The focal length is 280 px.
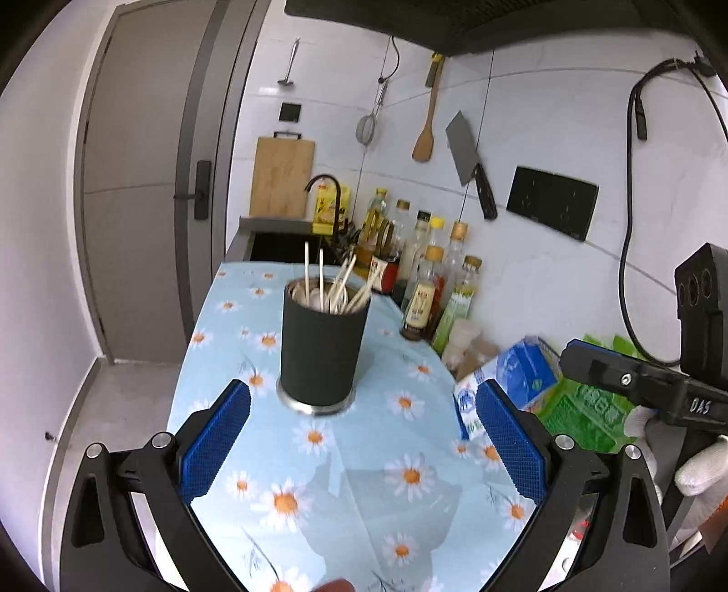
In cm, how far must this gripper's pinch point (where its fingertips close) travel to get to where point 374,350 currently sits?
40.7

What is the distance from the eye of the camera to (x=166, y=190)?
97.9cm

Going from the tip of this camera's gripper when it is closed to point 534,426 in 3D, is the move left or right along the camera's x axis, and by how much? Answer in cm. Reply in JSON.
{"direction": "right", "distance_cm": 5.6}

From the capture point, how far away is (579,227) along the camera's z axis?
30.9cm

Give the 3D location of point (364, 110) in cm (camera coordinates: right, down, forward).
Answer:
(-0.8, -88.8, 107.0)

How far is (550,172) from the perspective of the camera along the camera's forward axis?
0.343m

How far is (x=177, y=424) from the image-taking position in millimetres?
285

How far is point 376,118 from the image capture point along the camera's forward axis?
3.405 feet

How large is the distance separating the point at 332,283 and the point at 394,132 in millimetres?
789

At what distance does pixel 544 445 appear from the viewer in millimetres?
65

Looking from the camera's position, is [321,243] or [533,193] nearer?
[533,193]

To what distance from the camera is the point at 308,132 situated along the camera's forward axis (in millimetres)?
1056

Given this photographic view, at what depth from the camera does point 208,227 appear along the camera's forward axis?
3.726ft

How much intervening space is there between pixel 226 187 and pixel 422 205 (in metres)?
0.891

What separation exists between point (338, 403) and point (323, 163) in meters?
1.104

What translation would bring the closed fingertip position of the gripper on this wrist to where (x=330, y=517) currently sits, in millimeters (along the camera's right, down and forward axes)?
(-38, 191, 105)

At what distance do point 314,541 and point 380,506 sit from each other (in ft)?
0.287

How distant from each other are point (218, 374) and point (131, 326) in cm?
139.3

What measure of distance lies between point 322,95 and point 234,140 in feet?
1.435

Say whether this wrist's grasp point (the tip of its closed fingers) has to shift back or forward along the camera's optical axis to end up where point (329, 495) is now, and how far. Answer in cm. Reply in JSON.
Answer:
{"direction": "forward", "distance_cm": 13.1}

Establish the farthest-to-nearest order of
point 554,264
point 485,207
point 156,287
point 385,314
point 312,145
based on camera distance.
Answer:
point 156,287 → point 312,145 → point 385,314 → point 485,207 → point 554,264

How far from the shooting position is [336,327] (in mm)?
312

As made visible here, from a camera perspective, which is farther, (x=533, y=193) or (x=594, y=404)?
(x=533, y=193)

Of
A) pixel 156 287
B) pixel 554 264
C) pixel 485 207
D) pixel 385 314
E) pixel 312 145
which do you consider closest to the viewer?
pixel 554 264

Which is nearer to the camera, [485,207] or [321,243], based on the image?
[485,207]

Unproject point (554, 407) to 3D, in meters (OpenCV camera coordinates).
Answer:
(0.261, 0.143, 0.307)

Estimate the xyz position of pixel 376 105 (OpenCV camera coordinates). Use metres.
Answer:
(0.048, -0.885, 1.024)
